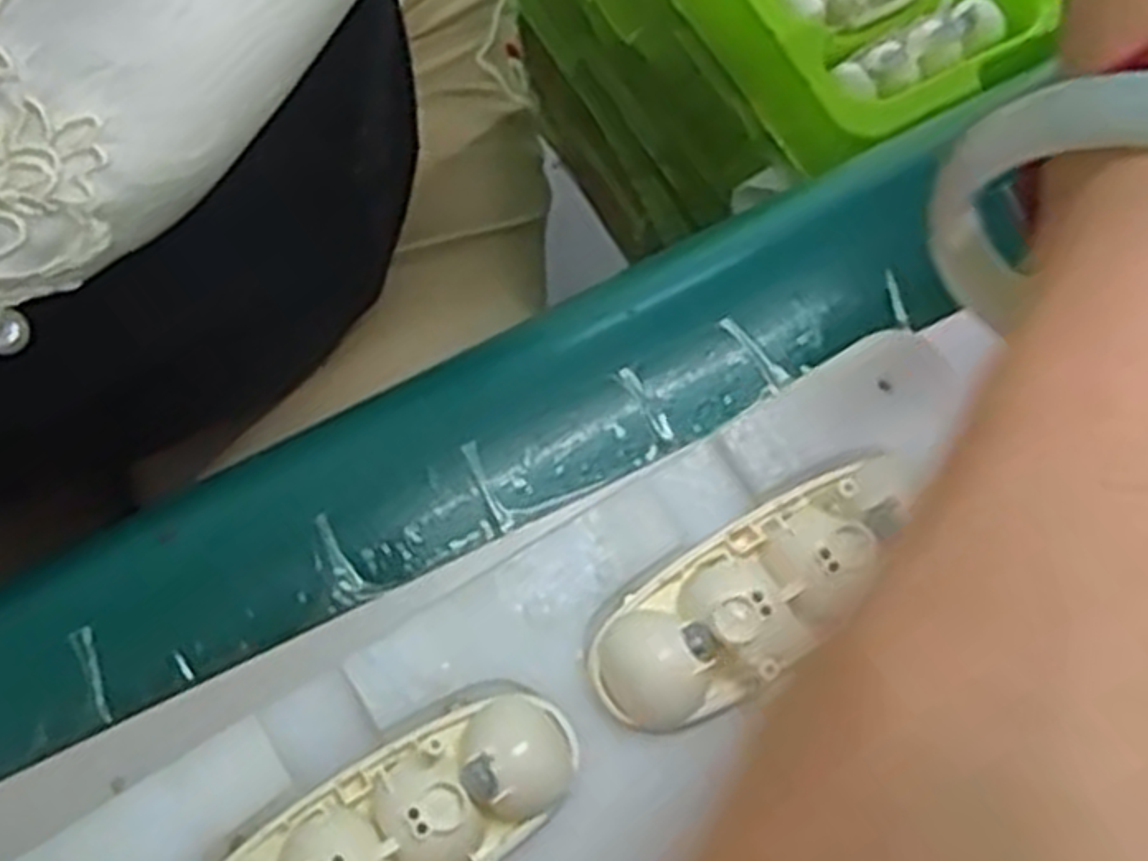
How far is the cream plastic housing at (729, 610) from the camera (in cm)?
20.0
